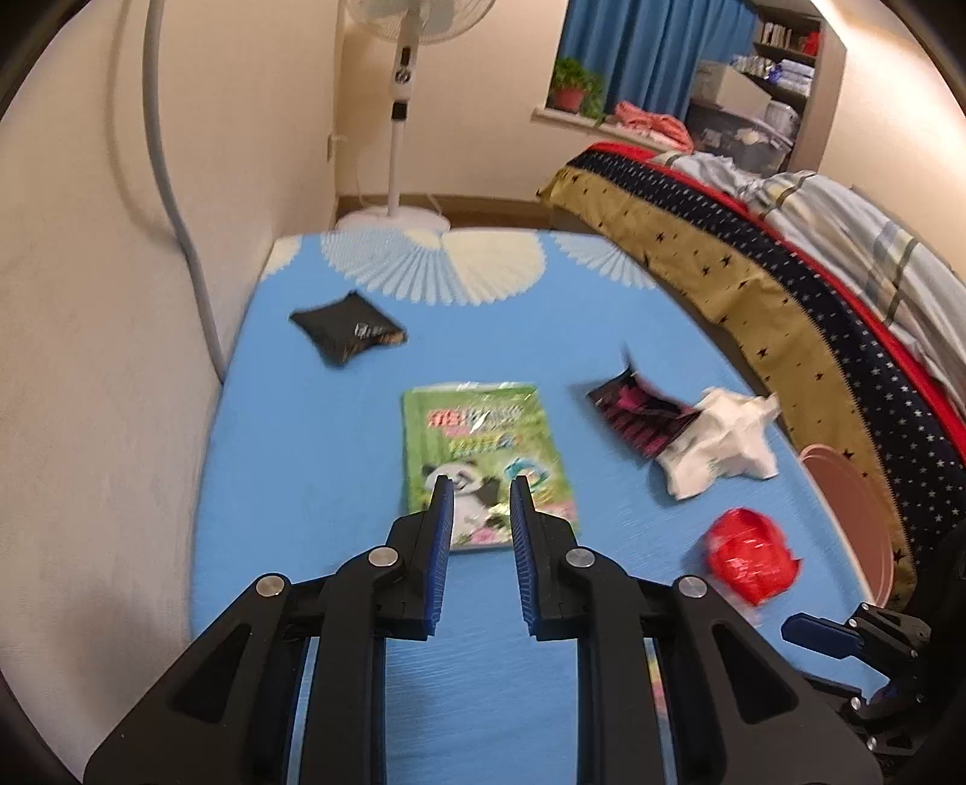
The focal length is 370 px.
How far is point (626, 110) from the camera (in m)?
1.455
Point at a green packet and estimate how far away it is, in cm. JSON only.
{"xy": [486, 462], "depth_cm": 21.5}
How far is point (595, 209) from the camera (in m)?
0.865
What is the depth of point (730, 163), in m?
1.533
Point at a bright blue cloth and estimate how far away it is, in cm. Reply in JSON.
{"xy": [314, 483], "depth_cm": 18.7}
